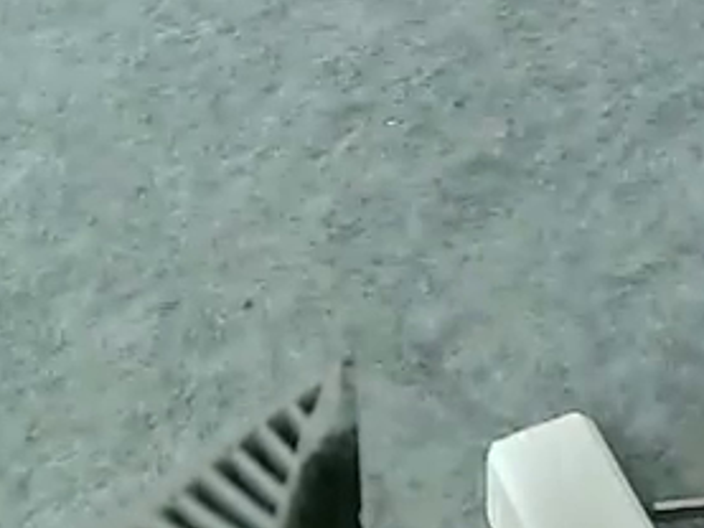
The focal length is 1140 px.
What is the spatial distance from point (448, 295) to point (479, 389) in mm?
29

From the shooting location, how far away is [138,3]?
0.407m

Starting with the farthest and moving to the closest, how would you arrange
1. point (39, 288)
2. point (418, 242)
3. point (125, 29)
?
point (125, 29), point (39, 288), point (418, 242)

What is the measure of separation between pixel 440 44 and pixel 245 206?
0.074m

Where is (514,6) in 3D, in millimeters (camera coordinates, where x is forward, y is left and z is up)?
(327, -47, 75)

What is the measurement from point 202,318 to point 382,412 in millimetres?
64

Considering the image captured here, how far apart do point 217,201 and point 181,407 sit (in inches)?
2.60

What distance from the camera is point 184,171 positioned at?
340 millimetres

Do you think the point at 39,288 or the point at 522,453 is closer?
the point at 522,453

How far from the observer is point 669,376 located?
236 millimetres

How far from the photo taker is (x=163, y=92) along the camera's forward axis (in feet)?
1.208

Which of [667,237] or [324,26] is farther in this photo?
[324,26]

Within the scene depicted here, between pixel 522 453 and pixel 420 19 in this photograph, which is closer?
pixel 522 453

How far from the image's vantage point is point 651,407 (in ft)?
0.767

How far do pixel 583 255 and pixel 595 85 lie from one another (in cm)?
5.6

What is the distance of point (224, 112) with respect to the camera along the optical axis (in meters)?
0.350

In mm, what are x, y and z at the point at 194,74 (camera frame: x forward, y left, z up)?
(368, 50, 60)

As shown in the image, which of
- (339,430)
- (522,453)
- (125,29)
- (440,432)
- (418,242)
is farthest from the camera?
(125,29)

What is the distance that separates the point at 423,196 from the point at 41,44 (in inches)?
7.23

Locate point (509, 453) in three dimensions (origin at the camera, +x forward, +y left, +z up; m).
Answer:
(0.207, -0.028, -0.034)

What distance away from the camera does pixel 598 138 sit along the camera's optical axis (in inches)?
11.19

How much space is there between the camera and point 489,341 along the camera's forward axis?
0.260 meters

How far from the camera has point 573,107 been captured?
0.294 metres
